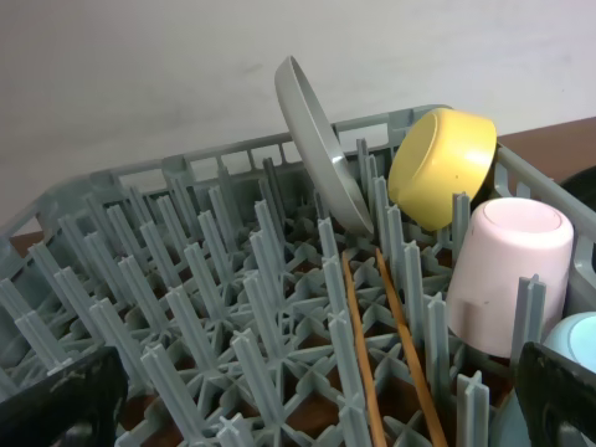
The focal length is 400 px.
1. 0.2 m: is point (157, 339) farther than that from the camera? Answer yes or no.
yes
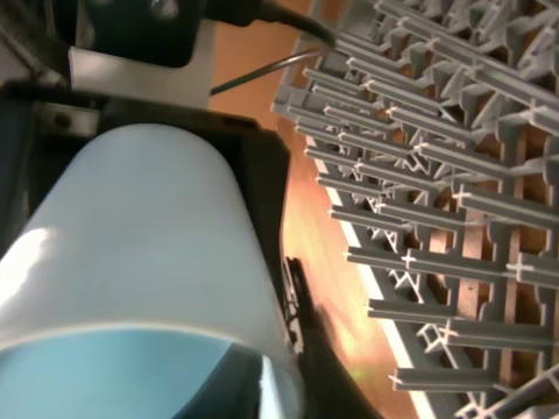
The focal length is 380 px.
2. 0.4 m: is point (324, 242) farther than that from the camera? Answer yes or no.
yes
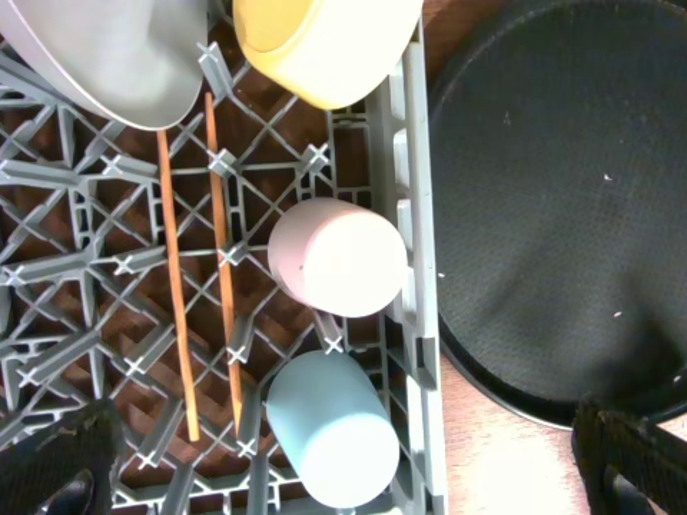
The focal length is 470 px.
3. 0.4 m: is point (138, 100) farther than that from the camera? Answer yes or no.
no
